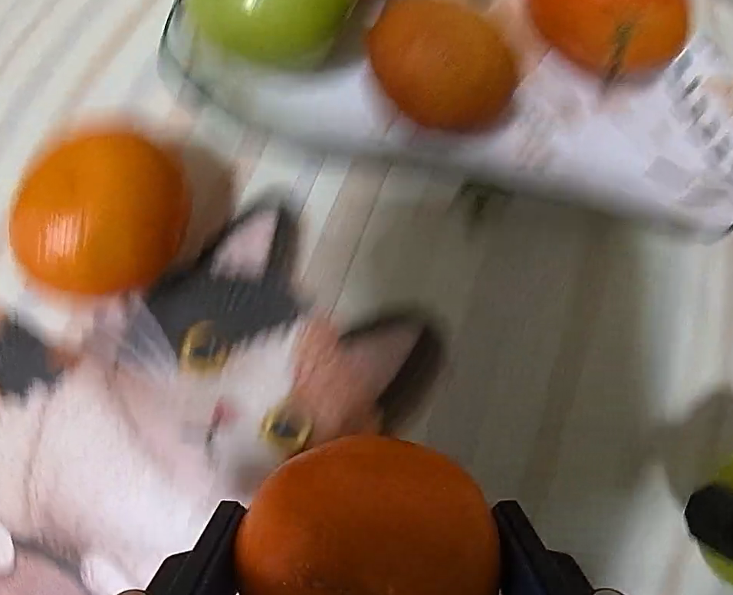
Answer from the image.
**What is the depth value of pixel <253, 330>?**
~16.7 cm

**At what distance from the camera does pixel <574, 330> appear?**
~17.5 cm

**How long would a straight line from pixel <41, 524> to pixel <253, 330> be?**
~12.4 cm

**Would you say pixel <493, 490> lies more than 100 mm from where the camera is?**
Yes

